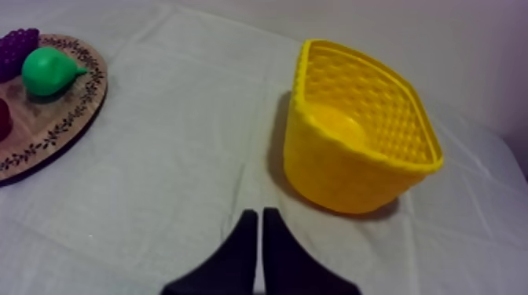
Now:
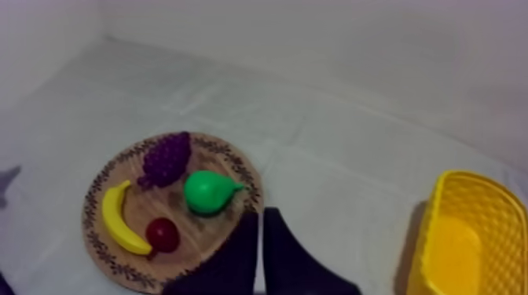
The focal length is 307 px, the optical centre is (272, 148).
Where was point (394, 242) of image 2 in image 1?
[261, 124]
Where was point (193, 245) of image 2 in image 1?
[26, 130]
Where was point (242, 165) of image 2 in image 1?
[88, 54]
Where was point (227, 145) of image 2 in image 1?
[76, 40]
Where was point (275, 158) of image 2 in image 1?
[125, 51]
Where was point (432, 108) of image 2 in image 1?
[297, 18]
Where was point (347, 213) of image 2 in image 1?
[202, 95]
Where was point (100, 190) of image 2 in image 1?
out of view
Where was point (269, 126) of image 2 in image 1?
[123, 29]
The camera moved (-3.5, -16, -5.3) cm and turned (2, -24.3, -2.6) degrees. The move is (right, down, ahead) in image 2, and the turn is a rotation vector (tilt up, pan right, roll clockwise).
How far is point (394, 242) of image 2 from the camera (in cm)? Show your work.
In image 1: (261, 124)
Lens distortion: too large to triangulate
Depth by eye ≈ 42.7 cm
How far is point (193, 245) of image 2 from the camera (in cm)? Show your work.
In image 1: (26, 130)
Lens distortion: too large to triangulate
Depth by eye ≈ 41.6 cm
